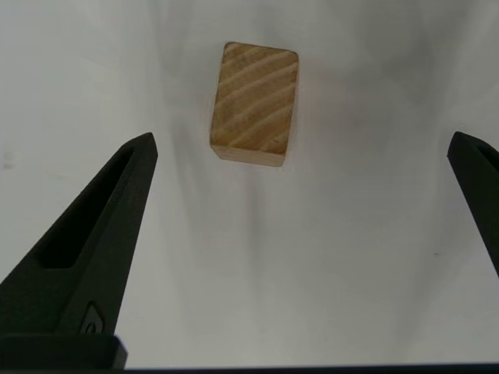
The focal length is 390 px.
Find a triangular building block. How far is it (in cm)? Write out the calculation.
Position in the image: (254, 103)
Edges: (215, 98), (293, 110)
Size in pixels = √((293 − 215)² + (110 − 98)²) = 79 px
Actual size ≈ 2.6 cm
Distance = focal length × actual size / size in pixels = 390 × 2.6 / 79 = 12.8 cm
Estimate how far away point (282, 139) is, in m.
0.125
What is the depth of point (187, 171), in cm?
16.3
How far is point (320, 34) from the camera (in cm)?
12.4
